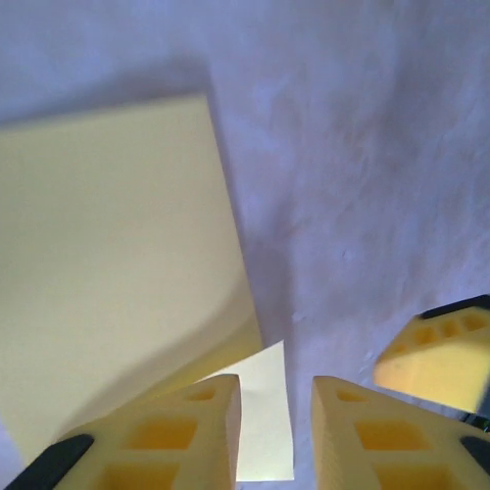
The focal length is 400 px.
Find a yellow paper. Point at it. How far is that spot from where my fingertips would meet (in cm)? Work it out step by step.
Where the fingertips would meet: at (276, 394), depth ≈ 9.4 cm
Yellow paper: at (99, 275), depth ≈ 13.2 cm
Ahead = object depth - fingertip depth = 13.2 - 9.4 = 3.8 cm
Right of the fingertips ≈ -5.8 cm
Down from the fingertips ≈ -2.5 cm
Distance = sqrt(ahead^2 + right^2 + down^2) = sqrt(3.8^2 + (-5.8)^2 + (-2.5)^2) = 7.4 cm
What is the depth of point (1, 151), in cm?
10.9
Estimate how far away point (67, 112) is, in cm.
12.0
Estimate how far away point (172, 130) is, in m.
0.145
